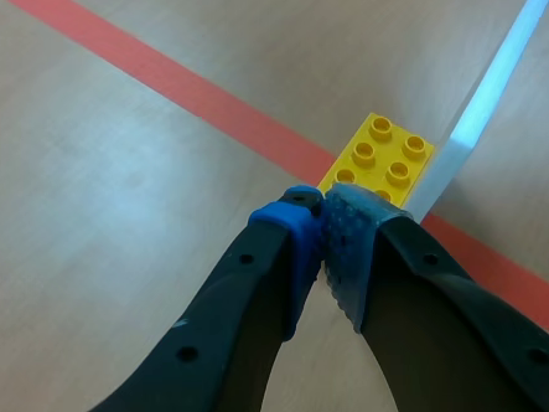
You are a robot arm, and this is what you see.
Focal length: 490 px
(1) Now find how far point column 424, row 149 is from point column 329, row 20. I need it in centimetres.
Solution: Taking depth into account, point column 329, row 20 and point column 424, row 149 are 9.6 centimetres apart.
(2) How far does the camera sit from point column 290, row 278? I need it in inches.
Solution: From the viewpoint of this photo, point column 290, row 278 is 4.3 inches away.
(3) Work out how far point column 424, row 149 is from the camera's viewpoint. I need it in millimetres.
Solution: Measured from the camera, point column 424, row 149 is 217 millimetres away.
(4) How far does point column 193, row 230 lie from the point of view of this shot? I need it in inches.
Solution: Looking through the camera, point column 193, row 230 is about 7.8 inches away.
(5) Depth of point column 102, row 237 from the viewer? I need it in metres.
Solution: In this image, the depth of point column 102, row 237 is roughly 0.192 metres.
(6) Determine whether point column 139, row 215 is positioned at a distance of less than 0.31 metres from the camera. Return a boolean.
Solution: True
